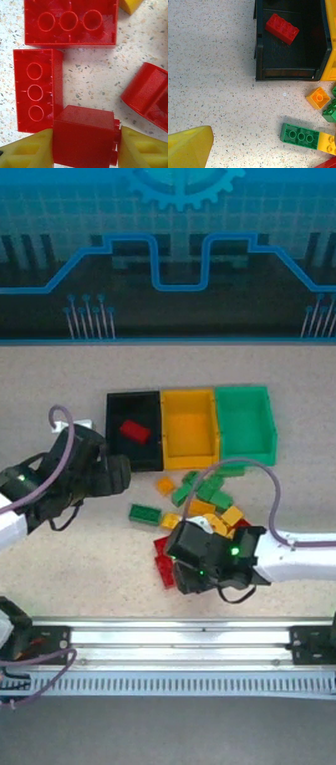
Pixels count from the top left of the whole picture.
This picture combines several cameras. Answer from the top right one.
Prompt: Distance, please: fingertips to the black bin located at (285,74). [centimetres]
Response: approximately 15.7 cm

